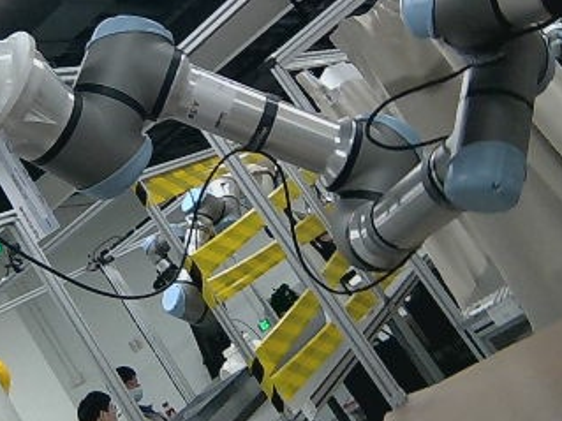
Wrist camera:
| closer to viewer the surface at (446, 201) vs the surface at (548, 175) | the surface at (446, 201) |
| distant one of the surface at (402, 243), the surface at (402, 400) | the surface at (402, 400) |
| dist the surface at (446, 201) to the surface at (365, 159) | 21.8 cm |
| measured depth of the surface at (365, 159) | 119.0 cm |
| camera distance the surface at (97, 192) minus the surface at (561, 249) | -110.6 cm |
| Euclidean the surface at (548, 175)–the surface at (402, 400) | 72.0 cm |
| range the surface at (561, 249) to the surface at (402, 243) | 125.2 cm |
